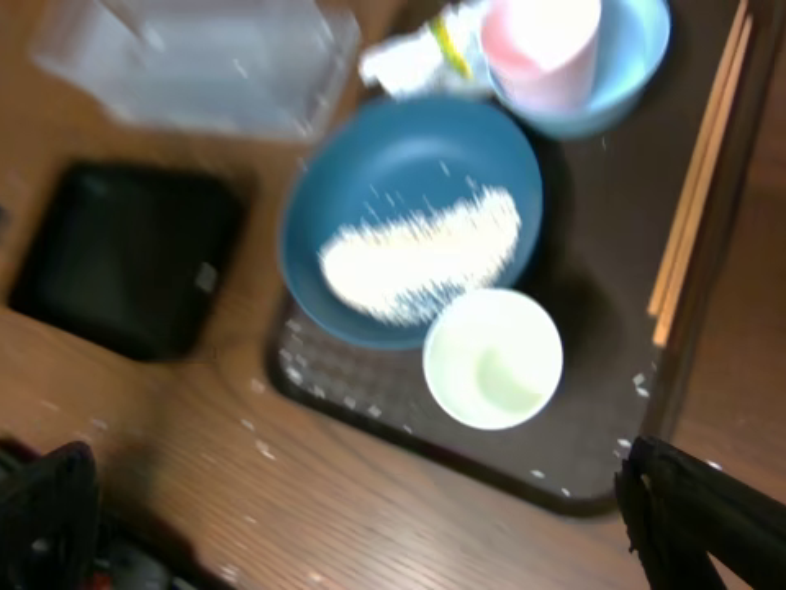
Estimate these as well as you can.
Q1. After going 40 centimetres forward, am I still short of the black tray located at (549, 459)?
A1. no

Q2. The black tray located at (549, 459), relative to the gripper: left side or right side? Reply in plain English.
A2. Confirmed: right.

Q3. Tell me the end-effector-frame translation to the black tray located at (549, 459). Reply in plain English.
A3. It's 12.8 centimetres right, 17.0 centimetres down and 19.7 centimetres forward in the gripper's frame.

